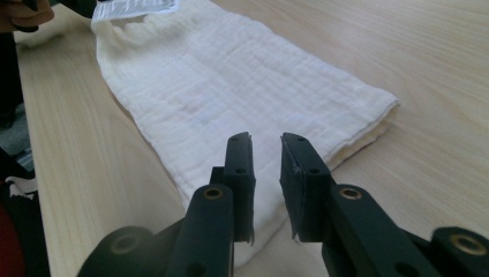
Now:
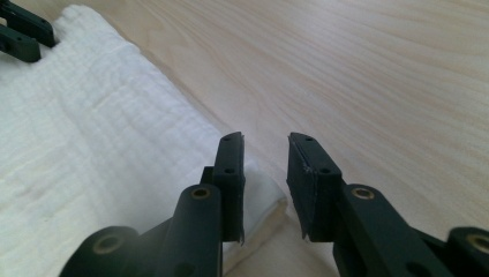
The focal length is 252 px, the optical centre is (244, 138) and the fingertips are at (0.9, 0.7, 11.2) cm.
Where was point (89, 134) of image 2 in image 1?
[227, 72]
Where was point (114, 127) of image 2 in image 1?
[249, 66]
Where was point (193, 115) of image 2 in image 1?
[314, 57]
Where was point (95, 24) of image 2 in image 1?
[205, 5]
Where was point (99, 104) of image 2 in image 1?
[232, 52]
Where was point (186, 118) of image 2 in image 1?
[309, 58]
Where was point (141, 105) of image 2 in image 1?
[269, 51]
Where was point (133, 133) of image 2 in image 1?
[266, 69]
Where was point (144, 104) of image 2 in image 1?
[272, 51]
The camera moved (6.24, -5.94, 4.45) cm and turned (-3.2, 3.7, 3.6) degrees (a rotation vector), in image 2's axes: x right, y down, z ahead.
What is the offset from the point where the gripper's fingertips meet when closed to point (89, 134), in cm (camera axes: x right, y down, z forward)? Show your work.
Same point in image 1: (227, 72)
Lens distortion: small
Corrected for the turn = (227, 72) rotated by (3.2, -3.7, -3.6) degrees = (205, 58)
Parallax in x = 205 − 89 = 116 px
Pixels from centre = 205 − 244 = -39 px
Depth = (focal length × move right − pixels from centre × move ahead) / parallax = (252 × 6.24 − (-39) × 4.45) / 116 = (1572.48 − (-173.55)) / 116 = 1746.03 / 116 = 15.1 cm
Right of the camera = (x − centre x) × depth / focal length = (89 − 244) × 15.1 / 252 = -9.3 cm
Down from the camera = (y − centre y) × depth / focal length = (134 − 138) × 15.1 / 252 = -0.2 cm
From the fingertips = (right, down, depth) − fingertips = (-9.3, -0.2, 15.1) − (0.9, 0.7, 11.2) = (-10.2, -0.9, 3.9) cm
Between the fingers? no
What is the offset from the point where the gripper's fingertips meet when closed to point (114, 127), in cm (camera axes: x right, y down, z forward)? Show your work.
Same point in image 1: (249, 66)
Lens distortion: small
Corrected for the turn = (249, 66) rotated by (3.2, -3.7, -3.6) degrees = (228, 51)
Parallax in x = 228 − 114 = 114 px
Pixels from centre = 228 − 244 = -16 px
Depth = (focal length × move right − pixels from centre × move ahead) / parallax = (252 × 6.24 − (-16) × 4.45) / 114 = (1572.48 − (-71.2)) / 114 = 1643.68 / 114 = 14.4 cm
Right of the camera = (x − centre x) × depth / focal length = (114 − 244) × 14.4 / 252 = -7.4 cm
Down from the camera = (y − centre y) × depth / focal length = (127 − 138) × 14.4 / 252 = -0.6 cm
From the fingertips = (right, down, depth) − fingertips = (-7.4, -0.6, 14.4) − (0.9, 0.7, 11.2) = (-8.3, -1.3, 3.2) cm
Between the fingers? no
